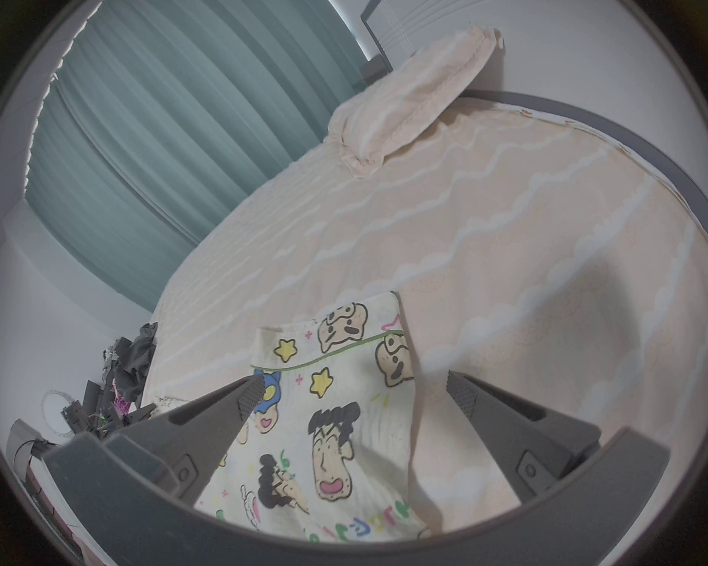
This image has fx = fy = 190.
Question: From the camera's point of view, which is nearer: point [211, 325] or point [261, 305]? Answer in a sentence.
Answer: Of point [211, 325] and point [261, 305], the camera is closer to point [261, 305].

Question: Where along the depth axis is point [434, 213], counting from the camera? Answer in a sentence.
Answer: Relative to the camera, point [434, 213] sits at a depth of 19.0 cm.

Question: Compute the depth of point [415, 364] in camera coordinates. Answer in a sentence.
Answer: From where the picture was taken, point [415, 364] is about 12.2 cm away.

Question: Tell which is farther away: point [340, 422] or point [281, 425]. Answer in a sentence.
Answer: In terms of distance to the camera, between point [340, 422] and point [281, 425] the larger belongs to point [281, 425].

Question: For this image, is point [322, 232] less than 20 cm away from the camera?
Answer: No.

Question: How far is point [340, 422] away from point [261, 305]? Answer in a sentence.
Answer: From point [340, 422] to point [261, 305] it is 19.6 cm.

